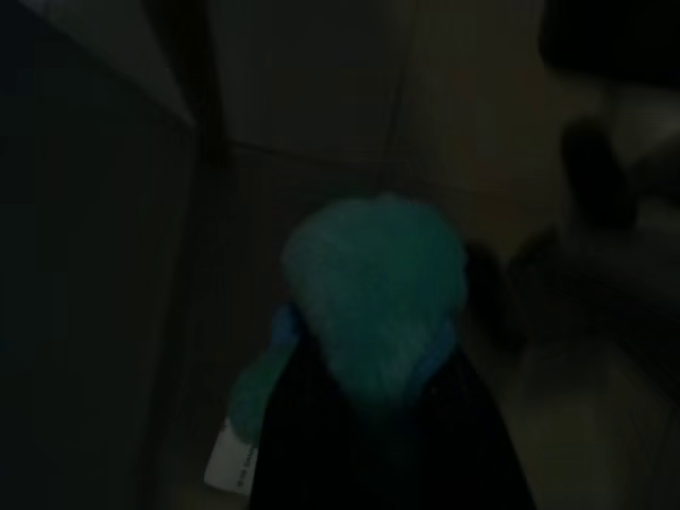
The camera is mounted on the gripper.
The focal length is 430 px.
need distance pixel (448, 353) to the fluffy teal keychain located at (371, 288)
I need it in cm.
2 cm
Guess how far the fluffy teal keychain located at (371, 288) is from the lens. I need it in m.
0.08 m
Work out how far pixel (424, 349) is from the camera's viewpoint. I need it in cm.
8 cm
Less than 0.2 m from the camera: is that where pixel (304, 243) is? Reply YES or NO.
YES
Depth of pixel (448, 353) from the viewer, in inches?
3 in
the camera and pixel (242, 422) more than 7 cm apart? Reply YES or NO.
YES
